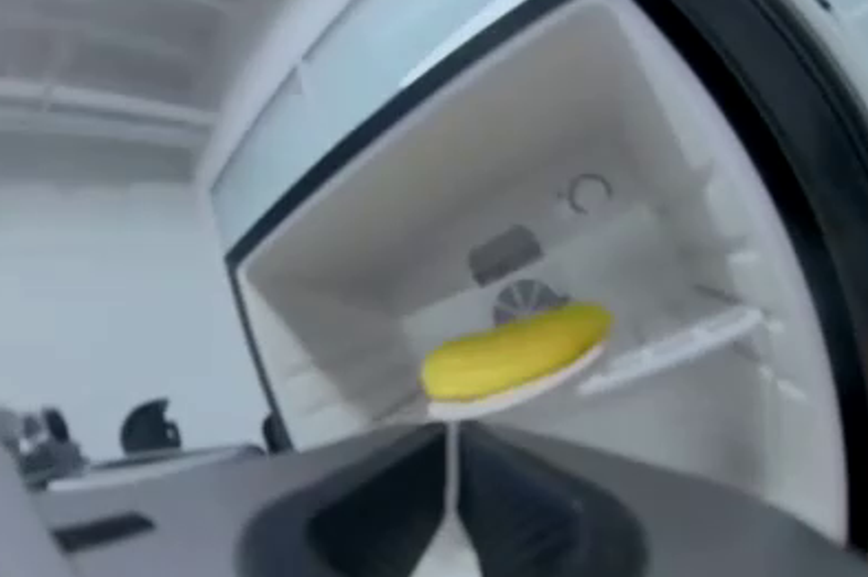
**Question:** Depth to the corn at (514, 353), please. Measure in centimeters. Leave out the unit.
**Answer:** 22.8

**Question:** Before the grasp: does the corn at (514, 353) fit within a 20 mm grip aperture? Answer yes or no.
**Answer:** No.

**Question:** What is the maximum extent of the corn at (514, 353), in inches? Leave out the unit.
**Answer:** 5.7

